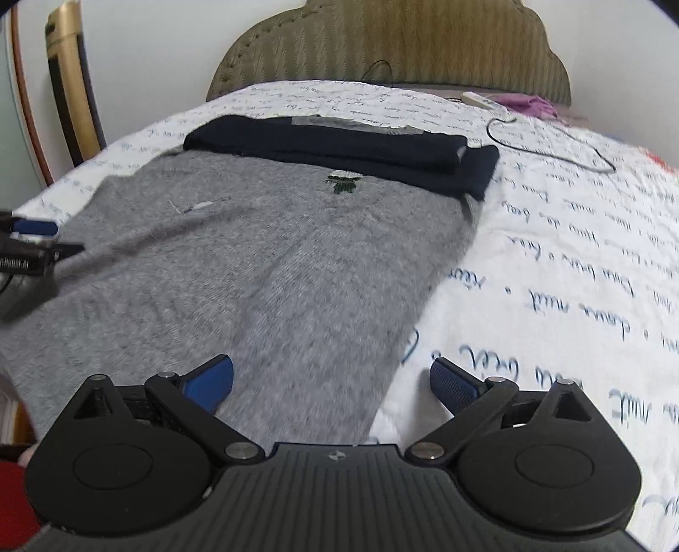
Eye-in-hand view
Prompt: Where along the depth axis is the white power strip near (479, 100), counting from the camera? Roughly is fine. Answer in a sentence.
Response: The white power strip near (479, 100) has a depth from the camera of 0.82 metres.

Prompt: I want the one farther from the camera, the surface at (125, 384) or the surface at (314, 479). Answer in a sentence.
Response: Between the surface at (125, 384) and the surface at (314, 479), the object deeper in the scene is the surface at (125, 384).

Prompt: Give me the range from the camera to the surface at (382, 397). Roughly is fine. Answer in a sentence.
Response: Measured from the camera, the surface at (382, 397) is 0.14 metres away.

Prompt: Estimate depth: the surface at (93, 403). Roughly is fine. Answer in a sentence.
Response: The estimated depth of the surface at (93, 403) from the camera is 0.07 metres.

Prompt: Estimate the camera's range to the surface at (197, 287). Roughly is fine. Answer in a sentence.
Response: The surface at (197, 287) lies at roughly 0.19 metres from the camera.

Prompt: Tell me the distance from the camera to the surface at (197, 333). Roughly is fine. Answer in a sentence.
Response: In this image, the depth of the surface at (197, 333) is roughly 0.17 metres.

